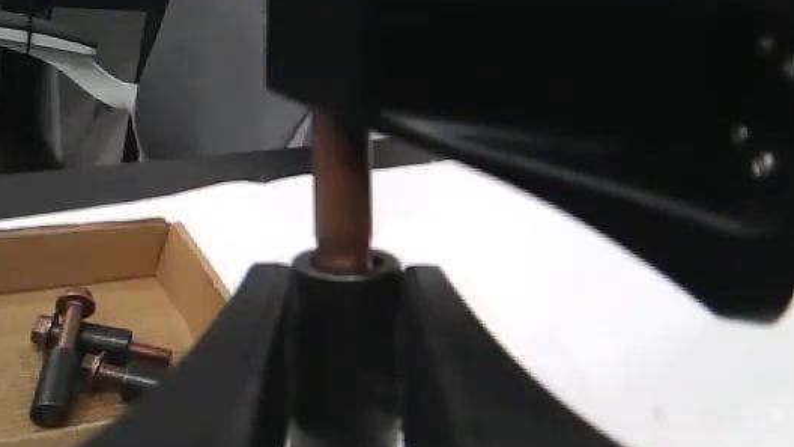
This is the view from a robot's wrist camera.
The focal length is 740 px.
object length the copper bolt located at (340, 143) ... 2.3 cm
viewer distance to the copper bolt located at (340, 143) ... 11.0 cm
